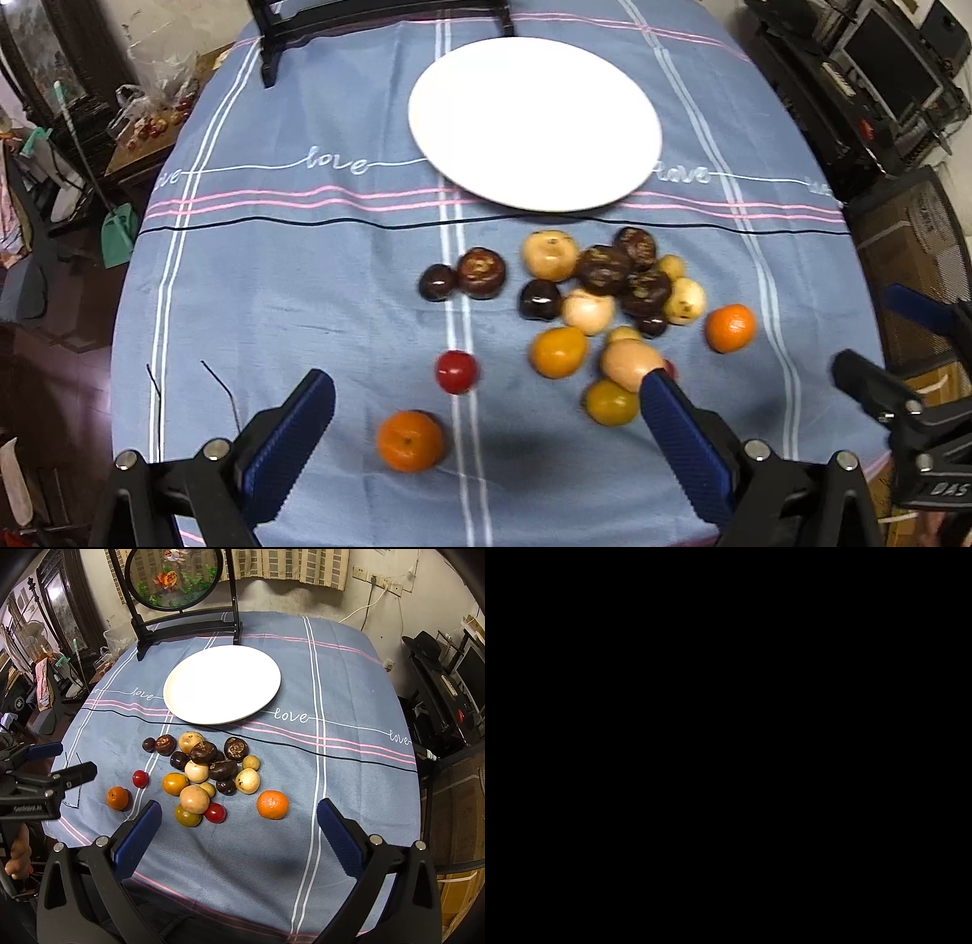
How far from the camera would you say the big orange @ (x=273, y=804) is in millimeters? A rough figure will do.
241 mm.
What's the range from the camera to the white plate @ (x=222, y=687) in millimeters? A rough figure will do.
Around 401 mm.
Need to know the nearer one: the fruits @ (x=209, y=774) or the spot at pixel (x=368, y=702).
The nearer one is the fruits @ (x=209, y=774).
